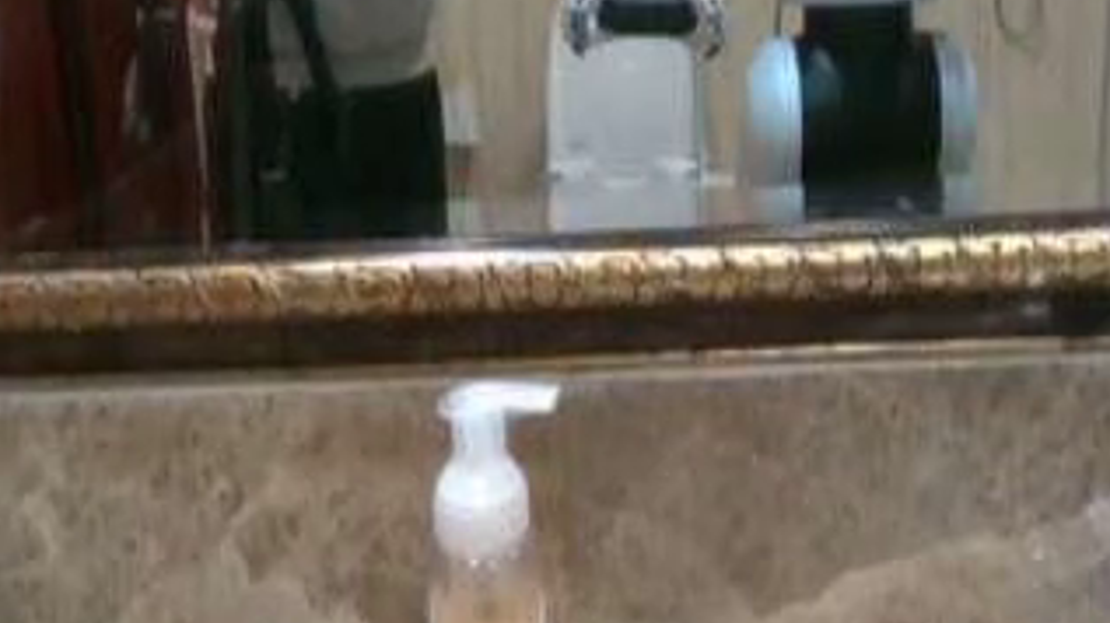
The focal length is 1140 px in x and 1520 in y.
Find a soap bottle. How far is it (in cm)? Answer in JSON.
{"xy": [488, 593], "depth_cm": 40.3}
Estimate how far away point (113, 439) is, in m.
0.490
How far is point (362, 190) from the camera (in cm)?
133.9
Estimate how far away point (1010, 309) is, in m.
0.468
